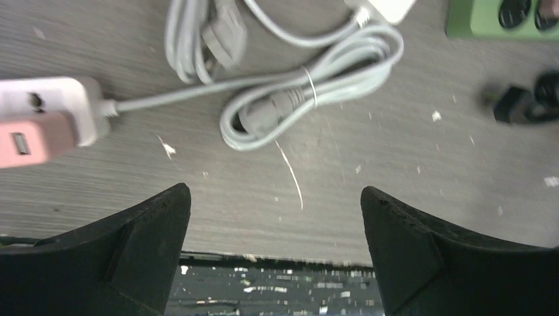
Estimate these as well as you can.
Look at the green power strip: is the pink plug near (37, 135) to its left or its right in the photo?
Left
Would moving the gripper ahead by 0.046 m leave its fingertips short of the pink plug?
No
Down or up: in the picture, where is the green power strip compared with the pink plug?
Up
